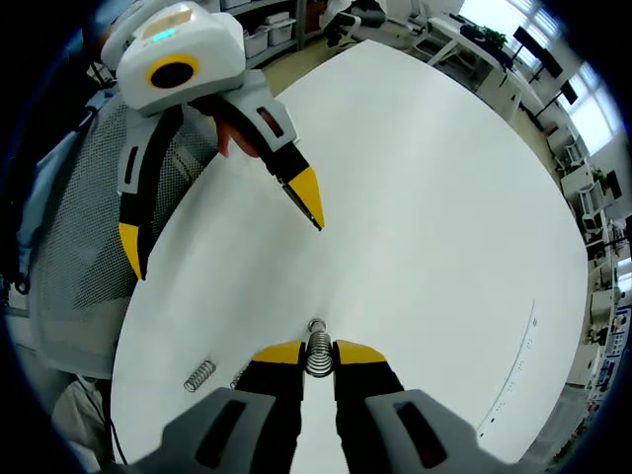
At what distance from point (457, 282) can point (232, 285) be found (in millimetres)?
265

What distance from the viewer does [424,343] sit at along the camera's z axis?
0.201 metres

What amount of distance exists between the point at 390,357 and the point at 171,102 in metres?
0.299

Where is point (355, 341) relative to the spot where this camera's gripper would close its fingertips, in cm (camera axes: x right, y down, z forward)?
(3.2, 3.9, 7.3)

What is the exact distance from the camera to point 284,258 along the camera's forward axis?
213 mm

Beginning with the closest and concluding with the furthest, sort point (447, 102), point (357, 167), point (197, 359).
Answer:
1. point (197, 359)
2. point (357, 167)
3. point (447, 102)

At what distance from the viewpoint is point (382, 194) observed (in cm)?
23.6

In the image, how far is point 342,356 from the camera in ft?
0.283

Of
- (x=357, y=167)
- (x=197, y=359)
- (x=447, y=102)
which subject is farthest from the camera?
(x=447, y=102)

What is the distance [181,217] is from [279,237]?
131 mm

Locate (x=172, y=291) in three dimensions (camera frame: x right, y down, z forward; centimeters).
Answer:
(-17.2, 5.5, 19.5)

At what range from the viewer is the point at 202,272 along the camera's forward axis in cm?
20.3

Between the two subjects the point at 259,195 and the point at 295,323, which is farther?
the point at 259,195

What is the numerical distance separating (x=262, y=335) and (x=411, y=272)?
175mm

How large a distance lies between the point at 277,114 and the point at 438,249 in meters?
0.225

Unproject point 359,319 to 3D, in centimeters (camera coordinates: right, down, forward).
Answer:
(4.1, 7.8, 20.4)

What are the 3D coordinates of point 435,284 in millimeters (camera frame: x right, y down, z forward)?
(137, 48, 217)

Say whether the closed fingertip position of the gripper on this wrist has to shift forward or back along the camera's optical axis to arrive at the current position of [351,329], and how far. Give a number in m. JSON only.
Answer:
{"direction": "forward", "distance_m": 0.076}

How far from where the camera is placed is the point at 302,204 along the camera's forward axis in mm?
154

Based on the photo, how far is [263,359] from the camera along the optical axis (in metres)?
0.080

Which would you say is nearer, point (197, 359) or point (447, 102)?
point (197, 359)

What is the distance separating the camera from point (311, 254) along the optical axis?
215 millimetres

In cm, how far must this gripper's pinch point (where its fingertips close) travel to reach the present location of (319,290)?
8.4

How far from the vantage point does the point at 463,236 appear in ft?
0.764

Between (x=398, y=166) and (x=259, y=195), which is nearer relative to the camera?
(x=259, y=195)

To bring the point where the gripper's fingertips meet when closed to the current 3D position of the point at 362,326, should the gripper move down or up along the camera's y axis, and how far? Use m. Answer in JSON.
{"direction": "down", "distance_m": 0.023}

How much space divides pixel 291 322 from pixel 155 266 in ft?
0.600
